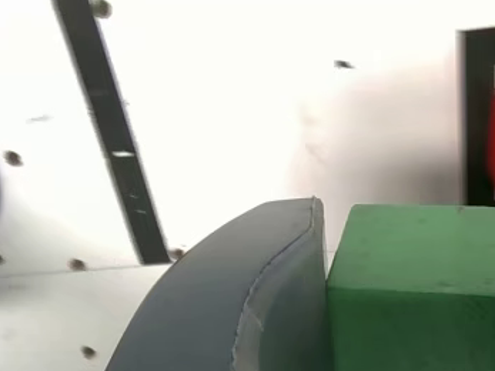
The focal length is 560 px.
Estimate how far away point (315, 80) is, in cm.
27.5
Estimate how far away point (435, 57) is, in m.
0.266
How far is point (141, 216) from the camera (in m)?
0.317
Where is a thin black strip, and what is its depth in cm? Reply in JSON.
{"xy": [73, 4], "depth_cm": 26.6}
